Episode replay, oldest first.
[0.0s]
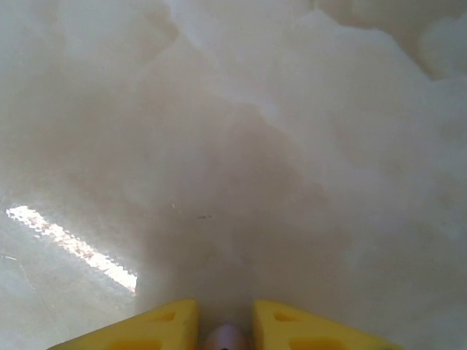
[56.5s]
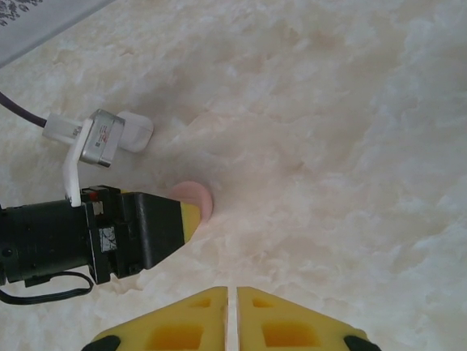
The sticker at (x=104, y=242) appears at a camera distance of 225 mm.
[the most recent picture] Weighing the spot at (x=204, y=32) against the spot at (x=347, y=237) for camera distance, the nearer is the spot at (x=347, y=237).
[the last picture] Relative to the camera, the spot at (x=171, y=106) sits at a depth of 385 mm.
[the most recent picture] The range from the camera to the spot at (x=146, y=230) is 242 mm.
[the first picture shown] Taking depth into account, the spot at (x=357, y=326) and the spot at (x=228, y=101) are 68 mm apart.
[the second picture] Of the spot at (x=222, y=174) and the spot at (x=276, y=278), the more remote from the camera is the spot at (x=222, y=174).
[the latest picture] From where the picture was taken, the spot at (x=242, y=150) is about 325 mm away.
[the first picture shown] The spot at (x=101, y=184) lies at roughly 90 mm from the camera.
